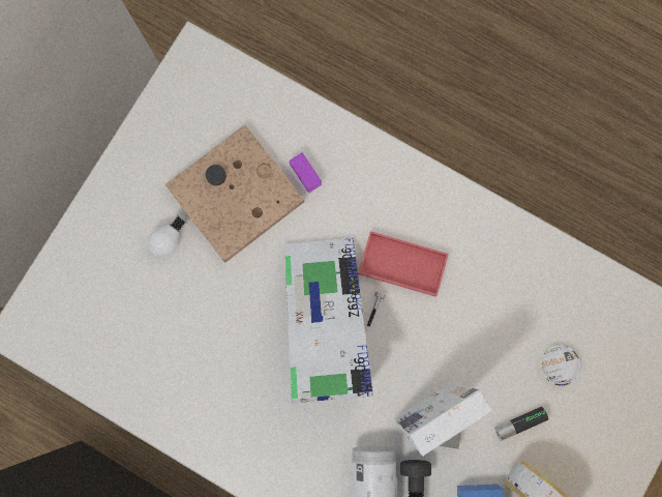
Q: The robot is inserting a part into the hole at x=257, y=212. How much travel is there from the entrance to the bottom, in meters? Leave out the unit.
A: 0.015
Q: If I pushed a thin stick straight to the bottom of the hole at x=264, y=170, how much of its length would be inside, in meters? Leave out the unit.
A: 0.006
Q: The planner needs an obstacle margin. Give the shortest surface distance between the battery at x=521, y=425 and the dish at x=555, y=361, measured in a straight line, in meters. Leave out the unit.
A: 0.032
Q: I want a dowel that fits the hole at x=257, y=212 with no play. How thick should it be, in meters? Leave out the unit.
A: 0.014
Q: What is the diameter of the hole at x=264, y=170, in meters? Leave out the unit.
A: 0.021
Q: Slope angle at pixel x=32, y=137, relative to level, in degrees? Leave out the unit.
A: 90
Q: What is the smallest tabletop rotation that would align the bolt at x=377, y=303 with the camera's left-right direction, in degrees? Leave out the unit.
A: 69
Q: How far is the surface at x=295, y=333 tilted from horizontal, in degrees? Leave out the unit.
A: 33
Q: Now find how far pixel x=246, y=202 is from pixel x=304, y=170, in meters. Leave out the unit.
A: 0.085
